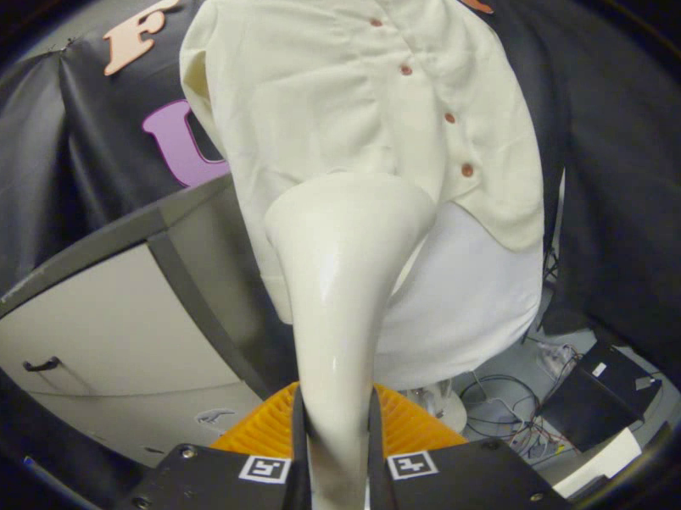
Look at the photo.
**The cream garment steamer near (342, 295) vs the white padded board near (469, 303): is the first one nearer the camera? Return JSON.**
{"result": true}

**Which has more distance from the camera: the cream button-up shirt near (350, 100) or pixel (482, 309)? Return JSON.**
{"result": "pixel (482, 309)"}

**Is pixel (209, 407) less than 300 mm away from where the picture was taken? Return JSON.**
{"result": true}

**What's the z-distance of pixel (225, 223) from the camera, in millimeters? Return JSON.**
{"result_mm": 232}

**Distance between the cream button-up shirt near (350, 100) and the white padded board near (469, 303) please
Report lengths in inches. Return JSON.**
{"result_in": 12}

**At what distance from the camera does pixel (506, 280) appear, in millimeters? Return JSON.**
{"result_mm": 333}

